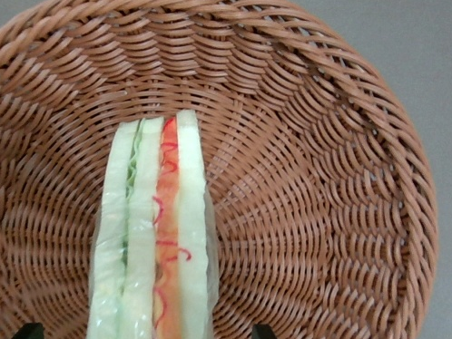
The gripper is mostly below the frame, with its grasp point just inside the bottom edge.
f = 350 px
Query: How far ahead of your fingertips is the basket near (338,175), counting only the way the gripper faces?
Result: approximately 0.059 meters
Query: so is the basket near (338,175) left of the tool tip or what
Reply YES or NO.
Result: NO
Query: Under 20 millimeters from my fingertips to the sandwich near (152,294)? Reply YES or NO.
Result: NO
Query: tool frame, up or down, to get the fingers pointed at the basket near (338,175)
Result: up
